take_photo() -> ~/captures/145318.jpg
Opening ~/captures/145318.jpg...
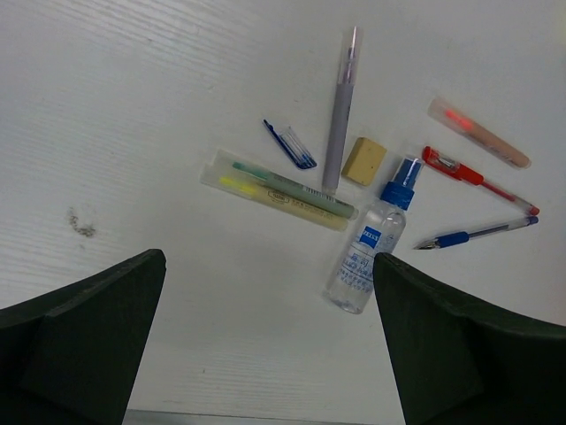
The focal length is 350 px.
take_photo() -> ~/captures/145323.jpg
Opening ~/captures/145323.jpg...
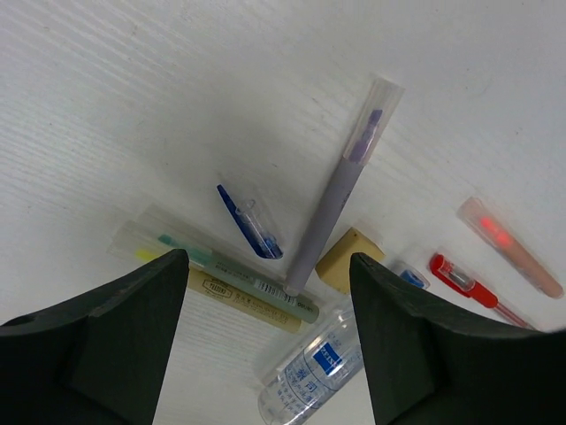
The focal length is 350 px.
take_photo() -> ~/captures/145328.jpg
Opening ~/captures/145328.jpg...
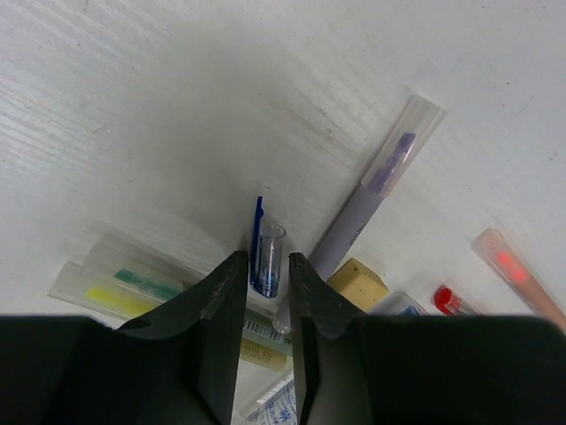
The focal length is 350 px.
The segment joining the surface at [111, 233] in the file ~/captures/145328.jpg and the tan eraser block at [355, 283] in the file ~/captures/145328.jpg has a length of 0.103 m.
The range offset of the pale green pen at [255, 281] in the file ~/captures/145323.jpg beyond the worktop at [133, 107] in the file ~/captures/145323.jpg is 0.045 m.
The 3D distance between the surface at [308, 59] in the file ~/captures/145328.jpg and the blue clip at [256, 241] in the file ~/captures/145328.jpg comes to 0.071 m.
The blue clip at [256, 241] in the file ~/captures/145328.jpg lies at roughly 0.143 m from the camera.
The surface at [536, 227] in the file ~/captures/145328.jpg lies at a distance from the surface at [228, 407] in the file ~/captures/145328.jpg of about 0.174 m.
